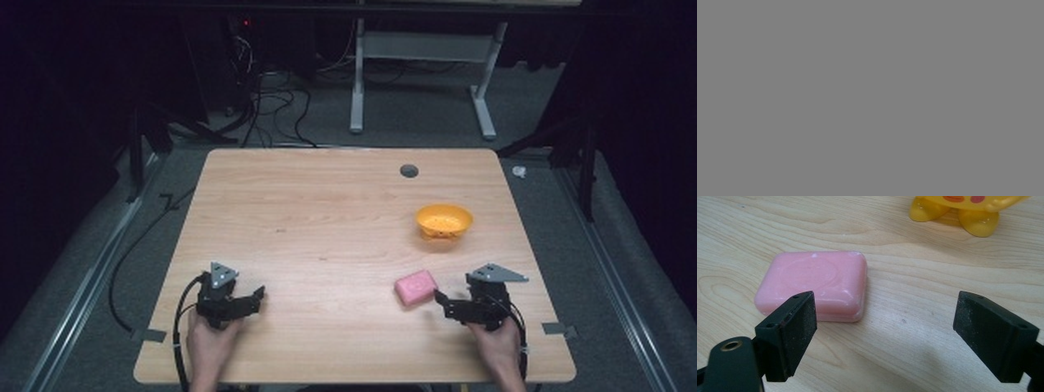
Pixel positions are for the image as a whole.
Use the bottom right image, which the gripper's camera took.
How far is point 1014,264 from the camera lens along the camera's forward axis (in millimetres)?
152

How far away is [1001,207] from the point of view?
14.1 cm

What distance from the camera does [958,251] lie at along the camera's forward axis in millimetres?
165

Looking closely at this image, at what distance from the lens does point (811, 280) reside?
0.414 ft

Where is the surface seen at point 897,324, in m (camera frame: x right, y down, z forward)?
(0.020, 0.023, 0.132)

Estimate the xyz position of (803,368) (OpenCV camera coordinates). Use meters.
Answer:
(-0.046, 0.051, 0.122)

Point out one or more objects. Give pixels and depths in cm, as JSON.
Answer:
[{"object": "soap", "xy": [816, 283], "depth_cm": 12.5}]

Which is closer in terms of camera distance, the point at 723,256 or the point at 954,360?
the point at 954,360

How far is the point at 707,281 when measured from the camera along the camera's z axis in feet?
0.567

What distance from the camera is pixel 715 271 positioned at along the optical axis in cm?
17.9

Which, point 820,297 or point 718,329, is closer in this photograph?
point 820,297

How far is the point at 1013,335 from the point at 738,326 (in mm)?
178

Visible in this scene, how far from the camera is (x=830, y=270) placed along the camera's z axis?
13.0cm

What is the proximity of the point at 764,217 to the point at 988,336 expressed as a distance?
26.3cm

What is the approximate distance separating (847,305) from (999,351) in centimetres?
8.3

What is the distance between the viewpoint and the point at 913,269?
15.8cm

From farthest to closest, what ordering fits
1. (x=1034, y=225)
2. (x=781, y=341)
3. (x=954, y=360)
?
(x=1034, y=225) > (x=954, y=360) > (x=781, y=341)

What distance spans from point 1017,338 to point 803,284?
119 millimetres
